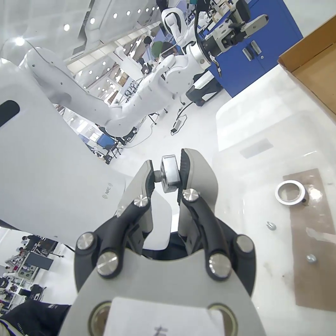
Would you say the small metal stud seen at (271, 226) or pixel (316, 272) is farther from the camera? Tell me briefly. Farther: the small metal stud seen at (271, 226)
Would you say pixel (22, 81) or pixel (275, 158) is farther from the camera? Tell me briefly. Farther: pixel (275, 158)
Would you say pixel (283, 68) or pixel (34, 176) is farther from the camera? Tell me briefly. Farther: pixel (283, 68)
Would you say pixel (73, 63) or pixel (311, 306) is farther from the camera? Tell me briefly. Farther: pixel (73, 63)
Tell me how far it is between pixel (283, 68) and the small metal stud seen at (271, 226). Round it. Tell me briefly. Best guess: 44 cm.
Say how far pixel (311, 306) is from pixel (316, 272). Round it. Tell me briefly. The distance is about 5 cm.
